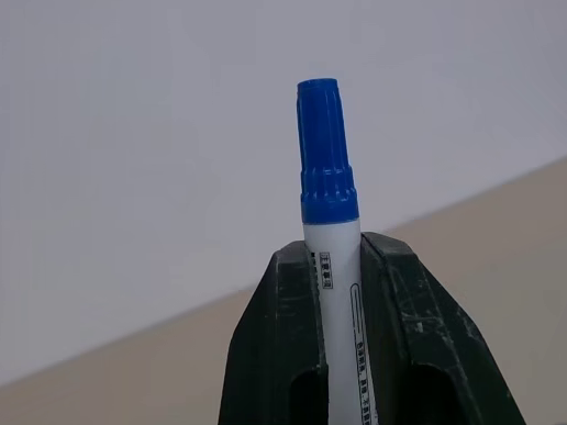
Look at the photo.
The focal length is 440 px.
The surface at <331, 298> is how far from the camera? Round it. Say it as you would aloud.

four inches

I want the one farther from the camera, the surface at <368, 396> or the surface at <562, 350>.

the surface at <562, 350>

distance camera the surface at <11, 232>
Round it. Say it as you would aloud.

twenty inches

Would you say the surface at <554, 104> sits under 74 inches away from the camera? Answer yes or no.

yes

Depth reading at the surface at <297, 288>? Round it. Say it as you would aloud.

three inches

